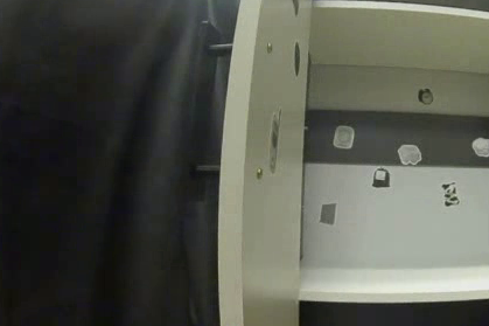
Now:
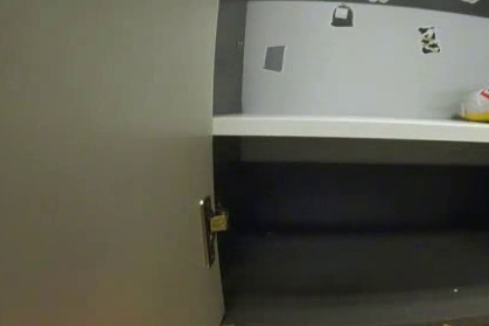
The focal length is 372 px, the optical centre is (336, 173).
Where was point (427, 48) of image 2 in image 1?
[449, 201]
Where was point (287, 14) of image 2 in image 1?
[337, 176]
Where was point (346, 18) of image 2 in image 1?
[384, 179]
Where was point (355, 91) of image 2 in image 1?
[392, 236]
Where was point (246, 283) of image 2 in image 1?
out of view
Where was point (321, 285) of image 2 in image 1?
out of view
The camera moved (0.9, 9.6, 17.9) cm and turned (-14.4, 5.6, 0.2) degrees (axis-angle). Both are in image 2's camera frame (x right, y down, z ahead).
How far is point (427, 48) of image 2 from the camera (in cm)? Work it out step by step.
Same point in image 1: (449, 201)
Lens distortion: too large to triangulate
Depth by eye: about 54.5 cm
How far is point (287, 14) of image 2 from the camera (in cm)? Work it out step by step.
Same point in image 1: (337, 176)
Lens distortion: too large to triangulate
Depth by eye: about 51.6 cm
